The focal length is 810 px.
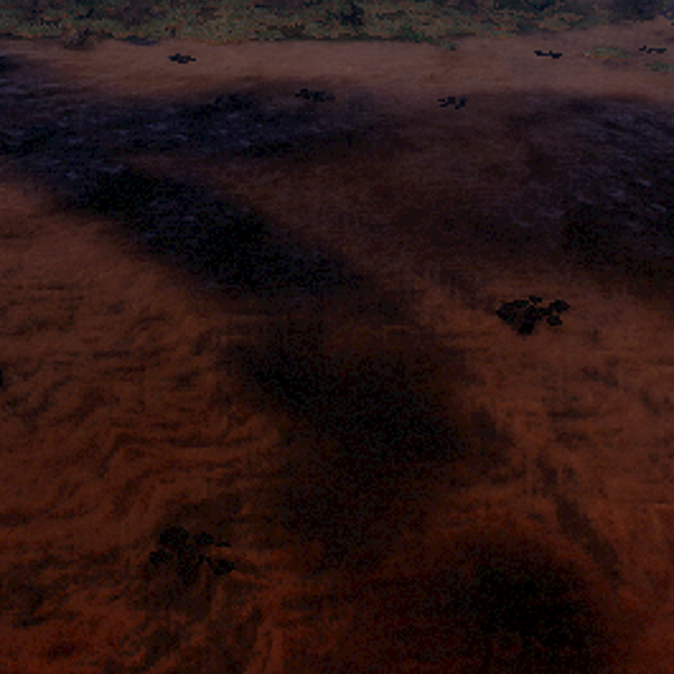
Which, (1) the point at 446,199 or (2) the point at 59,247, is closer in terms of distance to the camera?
(2) the point at 59,247

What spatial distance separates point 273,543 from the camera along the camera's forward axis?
5.62 m

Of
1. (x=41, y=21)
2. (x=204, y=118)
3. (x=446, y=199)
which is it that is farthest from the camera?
(x=41, y=21)

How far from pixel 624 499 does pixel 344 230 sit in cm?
471

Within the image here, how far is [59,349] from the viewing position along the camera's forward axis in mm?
7218

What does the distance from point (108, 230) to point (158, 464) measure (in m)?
4.09

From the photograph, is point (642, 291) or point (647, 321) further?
point (642, 291)

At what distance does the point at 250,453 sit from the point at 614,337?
3904 mm

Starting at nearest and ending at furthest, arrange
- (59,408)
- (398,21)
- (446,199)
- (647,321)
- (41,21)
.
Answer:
(59,408) → (647,321) → (446,199) → (41,21) → (398,21)

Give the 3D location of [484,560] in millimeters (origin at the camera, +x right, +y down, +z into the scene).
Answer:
(937, 1390, 5662)

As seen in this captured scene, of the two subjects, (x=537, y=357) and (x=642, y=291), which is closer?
(x=537, y=357)

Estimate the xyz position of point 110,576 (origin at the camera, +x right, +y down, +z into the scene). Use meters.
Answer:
(-1.41, 1.42, 5.26)

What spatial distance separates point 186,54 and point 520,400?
41.7ft

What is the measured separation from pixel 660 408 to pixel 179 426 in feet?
13.2

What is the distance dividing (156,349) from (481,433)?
2897mm

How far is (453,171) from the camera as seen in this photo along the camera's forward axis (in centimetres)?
1176

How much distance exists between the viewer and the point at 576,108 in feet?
49.5

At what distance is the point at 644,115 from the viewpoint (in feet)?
49.0

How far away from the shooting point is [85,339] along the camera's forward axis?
7.38 metres

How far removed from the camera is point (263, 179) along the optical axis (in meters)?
11.0

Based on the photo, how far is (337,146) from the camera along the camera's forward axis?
12.4 m

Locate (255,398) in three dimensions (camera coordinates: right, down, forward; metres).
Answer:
(-0.69, 0.45, 6.89)

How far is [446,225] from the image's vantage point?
33.2 feet
